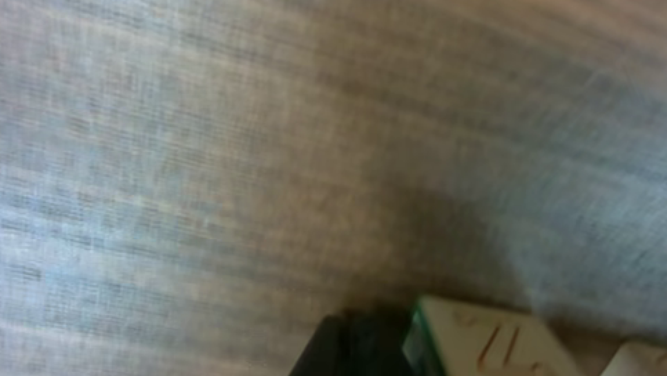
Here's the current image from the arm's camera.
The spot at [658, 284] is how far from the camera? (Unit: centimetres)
Estimated at 10.3 cm.
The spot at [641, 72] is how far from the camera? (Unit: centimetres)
Estimated at 8.7 cm.
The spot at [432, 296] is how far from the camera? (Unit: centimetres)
Estimated at 10.2 cm.
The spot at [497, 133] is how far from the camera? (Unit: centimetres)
Estimated at 9.0 cm.
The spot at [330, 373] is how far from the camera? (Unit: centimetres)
Estimated at 6.8 cm.
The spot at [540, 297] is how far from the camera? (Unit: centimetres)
Estimated at 10.3 cm.
